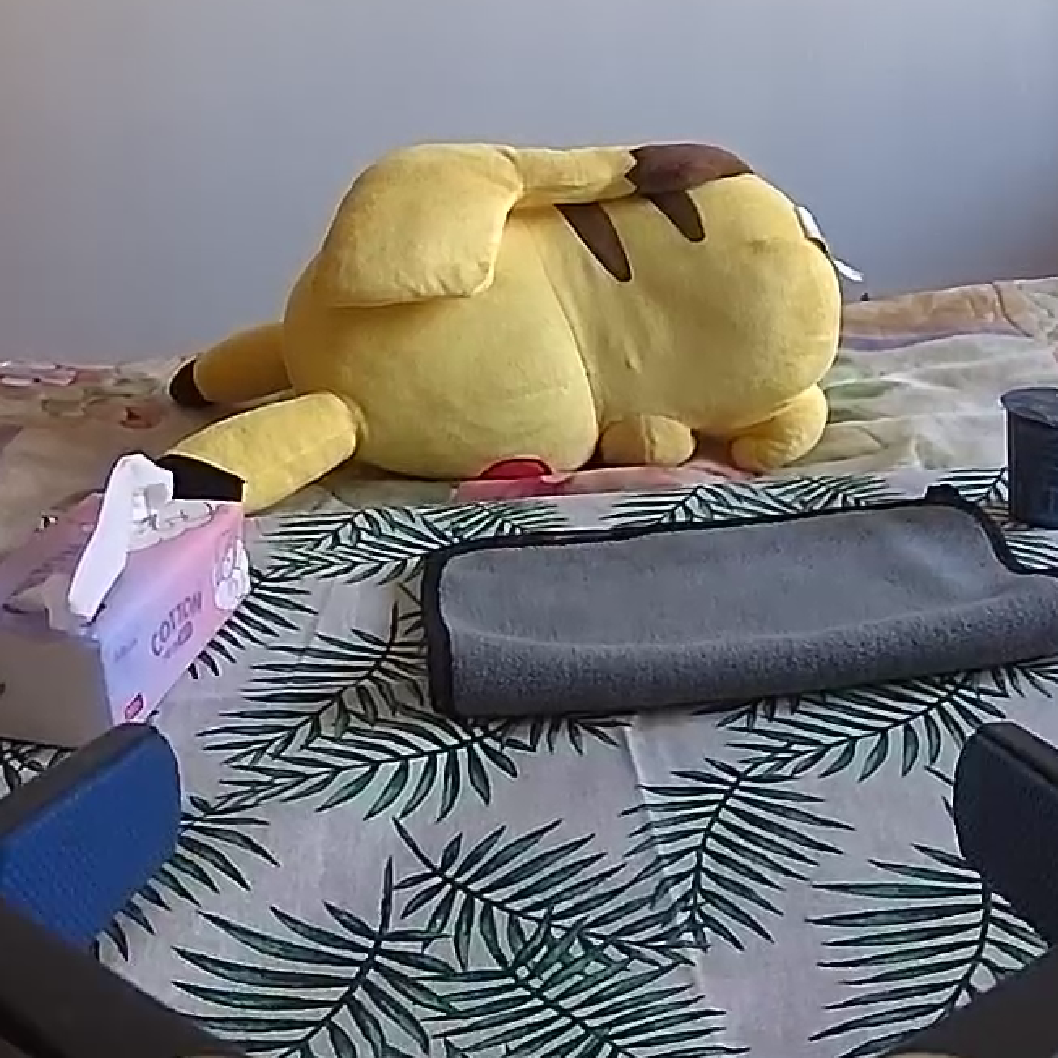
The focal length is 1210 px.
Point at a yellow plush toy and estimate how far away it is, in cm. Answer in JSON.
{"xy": [548, 349], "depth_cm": 78.4}
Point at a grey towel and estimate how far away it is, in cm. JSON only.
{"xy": [747, 608], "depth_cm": 54.5}
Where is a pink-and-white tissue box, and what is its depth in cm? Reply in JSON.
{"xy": [104, 624], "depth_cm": 44.6}
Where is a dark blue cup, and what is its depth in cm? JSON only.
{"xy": [1053, 456], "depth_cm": 62.8}
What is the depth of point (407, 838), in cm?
40.5
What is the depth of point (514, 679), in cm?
47.5
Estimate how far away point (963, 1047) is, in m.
0.063
